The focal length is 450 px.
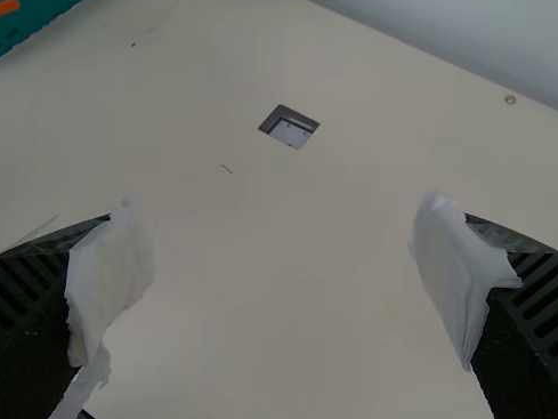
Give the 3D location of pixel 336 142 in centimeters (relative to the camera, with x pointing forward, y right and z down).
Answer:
(55.4, 7.1, -8.3)

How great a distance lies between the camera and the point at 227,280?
46.7 cm

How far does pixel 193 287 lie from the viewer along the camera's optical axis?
0.464 m

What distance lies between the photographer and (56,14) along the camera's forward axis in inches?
26.31

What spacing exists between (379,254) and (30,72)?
515 millimetres

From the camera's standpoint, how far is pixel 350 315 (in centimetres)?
44.6

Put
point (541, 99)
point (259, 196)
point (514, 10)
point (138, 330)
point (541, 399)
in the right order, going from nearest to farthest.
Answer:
point (541, 399)
point (138, 330)
point (259, 196)
point (514, 10)
point (541, 99)

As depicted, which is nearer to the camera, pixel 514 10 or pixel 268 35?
pixel 514 10

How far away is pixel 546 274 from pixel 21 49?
729mm

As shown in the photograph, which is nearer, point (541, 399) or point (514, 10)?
point (541, 399)

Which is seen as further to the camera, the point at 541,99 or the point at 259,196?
the point at 541,99

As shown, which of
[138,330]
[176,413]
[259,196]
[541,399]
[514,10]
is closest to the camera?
[541,399]

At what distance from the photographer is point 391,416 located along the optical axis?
15.65 inches

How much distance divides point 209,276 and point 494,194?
34.0cm

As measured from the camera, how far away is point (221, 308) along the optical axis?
17.79 inches

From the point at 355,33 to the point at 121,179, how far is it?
1.267 ft

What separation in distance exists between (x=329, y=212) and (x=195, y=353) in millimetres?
205

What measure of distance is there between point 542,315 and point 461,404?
1.267 ft

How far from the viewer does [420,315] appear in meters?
0.444

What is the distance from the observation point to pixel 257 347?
1.417 ft

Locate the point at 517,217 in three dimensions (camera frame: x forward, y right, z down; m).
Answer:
(0.497, 0.274, 0.009)

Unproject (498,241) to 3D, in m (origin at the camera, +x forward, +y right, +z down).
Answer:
(0.092, 0.046, 0.007)

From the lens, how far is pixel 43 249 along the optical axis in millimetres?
93
